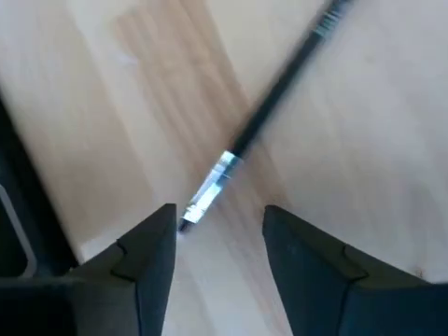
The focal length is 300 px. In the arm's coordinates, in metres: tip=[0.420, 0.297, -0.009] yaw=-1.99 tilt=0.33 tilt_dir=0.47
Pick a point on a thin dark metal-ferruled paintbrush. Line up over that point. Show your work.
Thin dark metal-ferruled paintbrush: at (256, 123)
Going straight down, the gripper lands at: (224, 217)
Gap right in the image ~ 0.010 m
Gap up in the image ~ 0.033 m
Image right, in the arm's axes = (cos(yaw), sin(yaw)) = (cos(-1.99), sin(-1.99)) = (-0.407, -0.913)
Image up, in the arm's axes = (-sin(yaw), cos(yaw)) = (0.913, -0.407)
Move = gap right * image right + gap up * image up = 0.010 * (-0.407, -0.913) + 0.033 * (0.913, -0.407) = (0.026, -0.023) m
New position = tip + move = (0.420, 0.297) + (0.026, -0.023) = (0.446, 0.274) m
Distance to move = sqrt(0.026**2 + (-0.023)**2) = 0.035 m
Lined up already (within 0.02 m)? 0.035 >= 0.02, so no
